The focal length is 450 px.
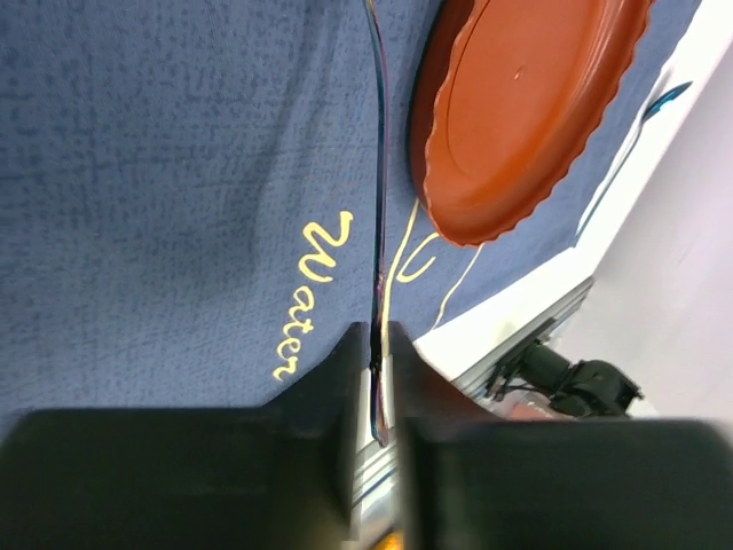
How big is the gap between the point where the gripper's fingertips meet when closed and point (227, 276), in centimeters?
5.3

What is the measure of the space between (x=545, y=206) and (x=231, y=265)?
0.965 ft

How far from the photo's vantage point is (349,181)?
17.0cm

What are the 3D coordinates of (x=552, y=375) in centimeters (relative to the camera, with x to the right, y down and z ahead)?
(25.4, 14.0, 62.8)

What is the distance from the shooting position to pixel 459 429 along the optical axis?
1.59 inches

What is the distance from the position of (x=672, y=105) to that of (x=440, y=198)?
20.11 inches

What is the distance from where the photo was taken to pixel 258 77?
0.118 metres

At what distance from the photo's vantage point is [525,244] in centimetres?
38.5

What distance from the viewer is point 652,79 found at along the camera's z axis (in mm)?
400

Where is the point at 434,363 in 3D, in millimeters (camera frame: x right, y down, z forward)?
(54, 76, 387)

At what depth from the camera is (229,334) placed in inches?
6.54

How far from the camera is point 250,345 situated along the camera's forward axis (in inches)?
7.07

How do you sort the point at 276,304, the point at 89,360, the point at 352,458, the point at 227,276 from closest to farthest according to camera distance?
the point at 352,458
the point at 89,360
the point at 227,276
the point at 276,304

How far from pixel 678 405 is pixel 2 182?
1028mm

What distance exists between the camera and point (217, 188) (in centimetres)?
12.8

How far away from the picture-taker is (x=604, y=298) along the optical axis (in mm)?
877

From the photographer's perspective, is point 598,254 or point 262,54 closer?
point 262,54

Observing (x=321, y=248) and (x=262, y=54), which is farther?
(x=321, y=248)

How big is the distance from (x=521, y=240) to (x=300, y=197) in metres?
0.262

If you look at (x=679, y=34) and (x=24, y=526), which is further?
(x=679, y=34)

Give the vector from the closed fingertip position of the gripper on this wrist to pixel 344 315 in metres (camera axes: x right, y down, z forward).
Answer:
(-0.015, 0.001, 0.073)

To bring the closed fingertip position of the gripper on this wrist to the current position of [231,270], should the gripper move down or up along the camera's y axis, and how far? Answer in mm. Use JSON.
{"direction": "up", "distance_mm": 21}

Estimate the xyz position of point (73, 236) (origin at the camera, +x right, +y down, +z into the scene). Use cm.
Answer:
(-7.1, -0.9, 10.5)

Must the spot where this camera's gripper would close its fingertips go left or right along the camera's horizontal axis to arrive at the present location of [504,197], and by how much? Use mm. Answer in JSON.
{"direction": "right", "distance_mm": 78}

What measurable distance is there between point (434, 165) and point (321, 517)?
0.538 ft

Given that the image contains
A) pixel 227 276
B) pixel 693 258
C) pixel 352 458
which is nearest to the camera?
pixel 352 458
